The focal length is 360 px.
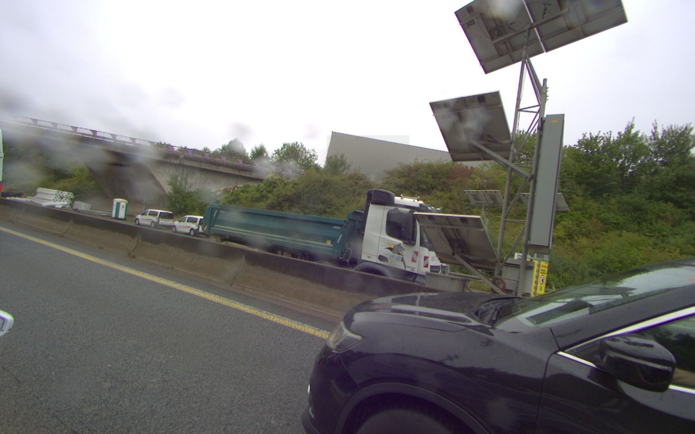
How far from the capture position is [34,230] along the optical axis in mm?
12323

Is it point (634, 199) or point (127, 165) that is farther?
point (127, 165)

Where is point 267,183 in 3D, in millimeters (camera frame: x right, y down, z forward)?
(-10453, -5286, 45816)

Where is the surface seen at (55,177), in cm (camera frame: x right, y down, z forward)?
(-5749, -941, 7008)

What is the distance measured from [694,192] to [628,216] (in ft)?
16.2

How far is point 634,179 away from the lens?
97.5 ft

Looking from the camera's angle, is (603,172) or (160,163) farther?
(160,163)

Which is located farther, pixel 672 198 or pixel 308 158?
pixel 308 158

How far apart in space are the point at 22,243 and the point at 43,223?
4161 millimetres

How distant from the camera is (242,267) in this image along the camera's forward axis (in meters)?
7.67

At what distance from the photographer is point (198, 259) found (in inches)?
330

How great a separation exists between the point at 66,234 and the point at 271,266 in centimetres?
870

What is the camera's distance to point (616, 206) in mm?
27701

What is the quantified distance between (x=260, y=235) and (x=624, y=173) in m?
32.4

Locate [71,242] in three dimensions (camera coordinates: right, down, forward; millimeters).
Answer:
(-8197, 450, 10535)

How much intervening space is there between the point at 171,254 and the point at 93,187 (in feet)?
214

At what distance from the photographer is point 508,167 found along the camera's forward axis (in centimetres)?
665

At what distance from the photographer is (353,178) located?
45073 millimetres

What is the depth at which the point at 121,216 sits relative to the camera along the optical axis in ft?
135

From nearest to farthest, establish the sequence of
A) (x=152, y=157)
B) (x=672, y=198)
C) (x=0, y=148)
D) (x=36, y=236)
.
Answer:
(x=0, y=148), (x=36, y=236), (x=672, y=198), (x=152, y=157)

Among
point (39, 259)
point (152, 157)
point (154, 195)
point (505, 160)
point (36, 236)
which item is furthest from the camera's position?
point (154, 195)

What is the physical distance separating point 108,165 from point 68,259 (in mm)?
54589

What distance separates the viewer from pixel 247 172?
48.1 m
